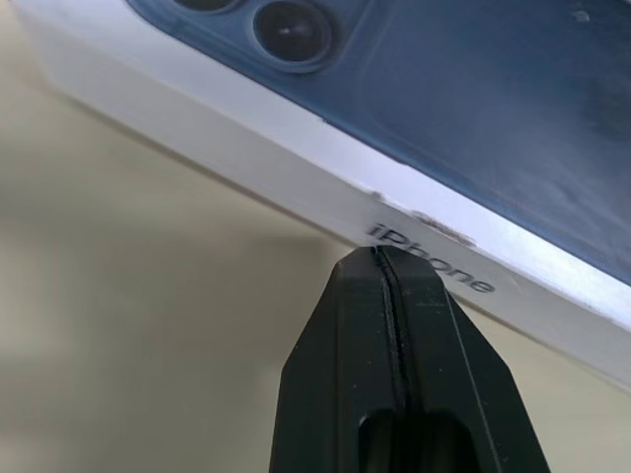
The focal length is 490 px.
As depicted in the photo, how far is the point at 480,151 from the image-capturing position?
3.59 inches

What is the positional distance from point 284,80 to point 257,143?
1.2 centimetres

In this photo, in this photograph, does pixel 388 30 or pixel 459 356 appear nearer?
pixel 459 356

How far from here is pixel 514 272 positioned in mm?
86

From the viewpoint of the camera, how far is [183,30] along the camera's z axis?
8.2 cm

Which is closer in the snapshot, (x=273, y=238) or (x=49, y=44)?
(x=49, y=44)

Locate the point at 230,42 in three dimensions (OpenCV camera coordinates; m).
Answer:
(-0.015, -0.034, 0.084)

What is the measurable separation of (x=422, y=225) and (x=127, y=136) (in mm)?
74

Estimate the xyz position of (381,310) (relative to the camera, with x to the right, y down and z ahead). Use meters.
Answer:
(0.009, 0.011, 0.070)

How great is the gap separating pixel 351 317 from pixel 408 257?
1.9 cm

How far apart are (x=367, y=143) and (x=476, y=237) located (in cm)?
2.5

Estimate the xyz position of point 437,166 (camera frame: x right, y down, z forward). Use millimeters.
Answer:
(22, -13, 87)

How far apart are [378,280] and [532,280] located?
1.23 inches

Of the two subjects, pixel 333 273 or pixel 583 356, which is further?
pixel 583 356

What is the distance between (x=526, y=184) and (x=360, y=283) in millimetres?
42

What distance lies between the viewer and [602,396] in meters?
0.125

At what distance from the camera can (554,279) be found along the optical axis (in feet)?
0.283

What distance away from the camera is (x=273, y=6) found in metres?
0.088

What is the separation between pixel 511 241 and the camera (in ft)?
0.284

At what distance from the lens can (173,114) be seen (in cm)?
8.6

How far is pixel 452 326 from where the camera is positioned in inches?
2.64
